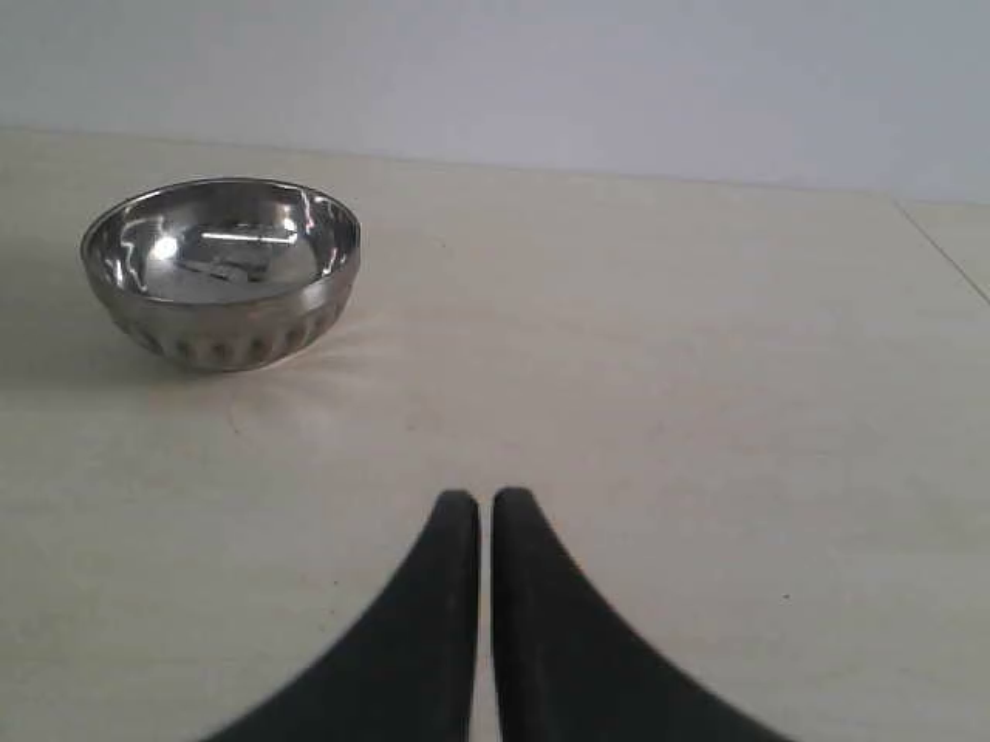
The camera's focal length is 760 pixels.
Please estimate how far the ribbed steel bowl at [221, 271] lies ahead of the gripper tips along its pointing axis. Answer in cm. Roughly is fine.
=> Approximately 32 cm.
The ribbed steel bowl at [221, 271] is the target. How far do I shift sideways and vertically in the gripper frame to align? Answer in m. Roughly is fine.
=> Move the gripper 0.15 m left and 0.04 m down.
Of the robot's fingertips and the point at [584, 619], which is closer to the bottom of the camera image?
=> The point at [584, 619] is closer to the bottom edge than the robot's fingertips.
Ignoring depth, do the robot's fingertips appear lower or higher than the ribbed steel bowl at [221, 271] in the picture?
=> The robot's fingertips are lower in the picture.
